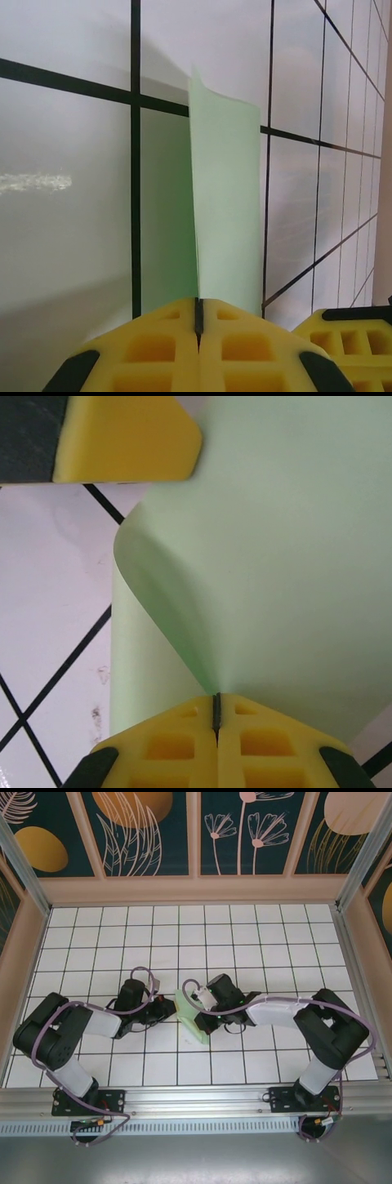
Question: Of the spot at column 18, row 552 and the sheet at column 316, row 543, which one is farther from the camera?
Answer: The spot at column 18, row 552

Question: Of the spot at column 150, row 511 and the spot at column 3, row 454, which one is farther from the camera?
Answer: The spot at column 150, row 511

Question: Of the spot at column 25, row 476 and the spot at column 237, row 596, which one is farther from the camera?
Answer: The spot at column 237, row 596

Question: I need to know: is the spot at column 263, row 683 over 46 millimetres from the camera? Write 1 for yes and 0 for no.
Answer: 1

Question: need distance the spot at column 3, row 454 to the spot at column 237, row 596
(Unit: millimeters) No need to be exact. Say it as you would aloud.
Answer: Sixty-nine millimetres

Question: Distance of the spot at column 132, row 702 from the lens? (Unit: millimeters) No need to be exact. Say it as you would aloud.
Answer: One hundred twelve millimetres

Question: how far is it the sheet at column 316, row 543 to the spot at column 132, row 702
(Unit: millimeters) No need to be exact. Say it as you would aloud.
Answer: Eighty millimetres

